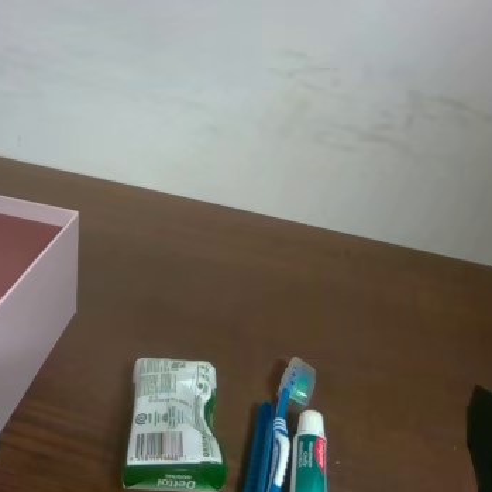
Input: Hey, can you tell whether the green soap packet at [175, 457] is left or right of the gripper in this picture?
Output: left
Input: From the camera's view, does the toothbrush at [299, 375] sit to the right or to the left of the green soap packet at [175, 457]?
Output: right
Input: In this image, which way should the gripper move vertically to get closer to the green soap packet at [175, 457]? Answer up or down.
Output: down
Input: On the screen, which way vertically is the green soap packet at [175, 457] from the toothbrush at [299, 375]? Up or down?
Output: down
